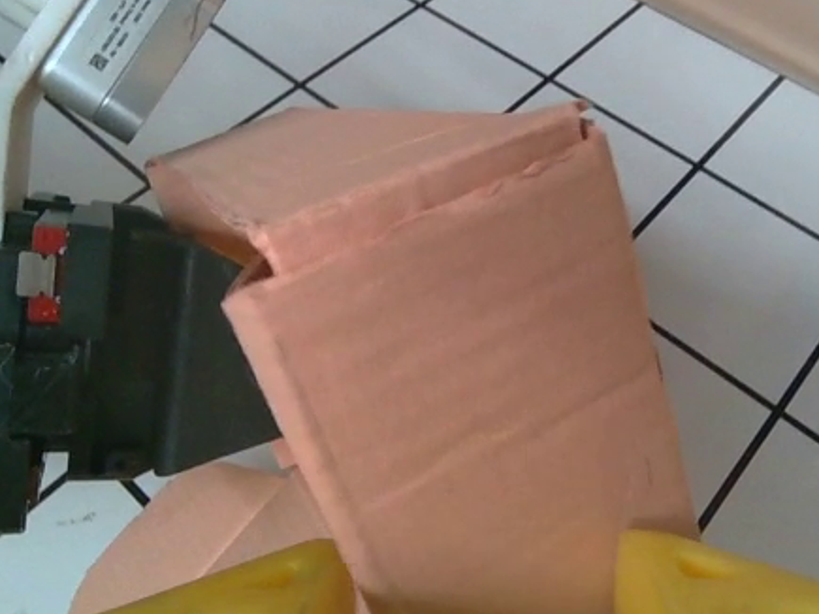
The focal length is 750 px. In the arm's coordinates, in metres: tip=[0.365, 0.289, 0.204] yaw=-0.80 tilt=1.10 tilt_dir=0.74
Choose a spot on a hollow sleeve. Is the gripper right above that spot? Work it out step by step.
Hollow sleeve: at (467, 328)
Where the gripper would land: (482, 574)
Gap right in the image ≈ -0.003 m
Gap up in the image ≈ 0.017 m
Image right, in the arm's axes = (cos(yaw), sin(yaw)) = (cos(-0.80), sin(-0.80)) = (0.697, -0.717)
Image up, in the arm's axes = (-sin(yaw), cos(yaw)) = (0.717, 0.697)
Move = gap right · image right + gap up · image up = -0.003 · (0.697, -0.717) + 0.017 · (0.717, 0.697) = (0.010, 0.014) m
New position = tip + move = (0.365, 0.289) + (0.010, 0.014) = (0.375, 0.303) m
Distance to move = √(0.010² + 0.014²) = 0.017 m
Lined up (within 0.02 m)? 0.017 < 0.02, so yes
